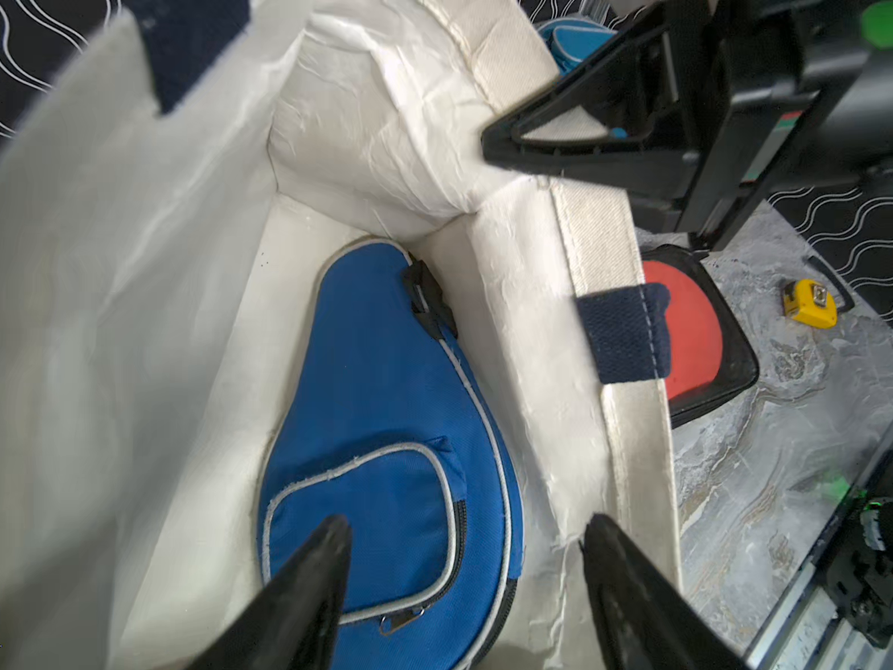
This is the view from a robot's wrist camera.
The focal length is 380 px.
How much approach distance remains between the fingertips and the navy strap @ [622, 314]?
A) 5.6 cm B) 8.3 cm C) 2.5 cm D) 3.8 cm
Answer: B) 8.3 cm
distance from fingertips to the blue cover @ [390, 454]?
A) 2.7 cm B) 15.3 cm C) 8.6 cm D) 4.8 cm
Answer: B) 15.3 cm
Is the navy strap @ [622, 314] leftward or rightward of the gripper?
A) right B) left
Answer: A) right
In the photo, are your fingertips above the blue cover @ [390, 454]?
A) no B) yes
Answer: A) no
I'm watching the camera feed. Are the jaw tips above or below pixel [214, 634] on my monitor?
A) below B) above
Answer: B) above
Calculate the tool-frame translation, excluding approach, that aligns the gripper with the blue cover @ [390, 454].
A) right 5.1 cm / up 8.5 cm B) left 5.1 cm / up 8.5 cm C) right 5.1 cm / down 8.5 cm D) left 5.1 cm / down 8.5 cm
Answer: D) left 5.1 cm / down 8.5 cm
